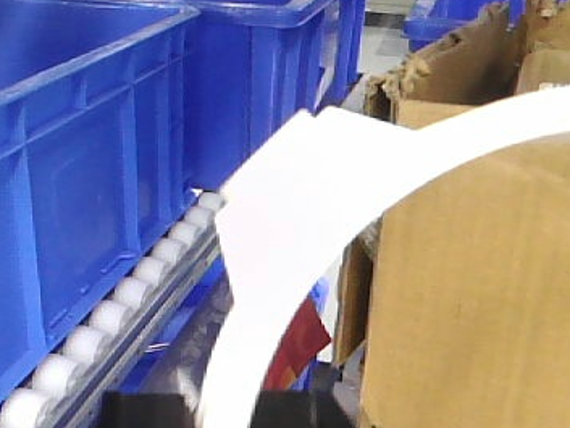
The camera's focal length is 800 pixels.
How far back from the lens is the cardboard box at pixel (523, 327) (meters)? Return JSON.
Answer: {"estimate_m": 0.344}
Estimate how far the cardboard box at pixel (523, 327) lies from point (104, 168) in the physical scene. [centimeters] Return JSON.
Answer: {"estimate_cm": 28.6}
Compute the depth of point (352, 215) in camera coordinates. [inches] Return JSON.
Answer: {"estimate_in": 4.3}
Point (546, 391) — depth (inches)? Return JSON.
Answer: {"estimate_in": 13.8}
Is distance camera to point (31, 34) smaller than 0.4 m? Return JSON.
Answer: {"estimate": false}
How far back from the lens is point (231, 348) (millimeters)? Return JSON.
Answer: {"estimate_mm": 106}
